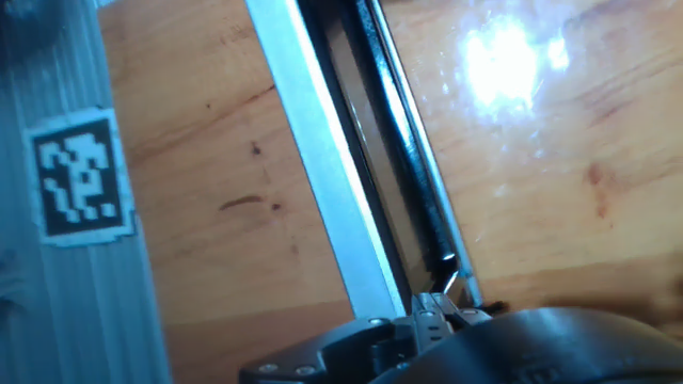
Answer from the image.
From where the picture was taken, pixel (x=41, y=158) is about seven hundred three millimetres away.
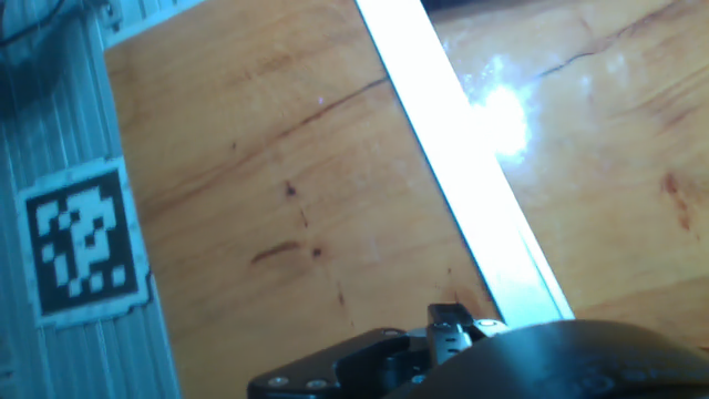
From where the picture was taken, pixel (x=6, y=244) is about six hundred fifty-nine millimetres away.
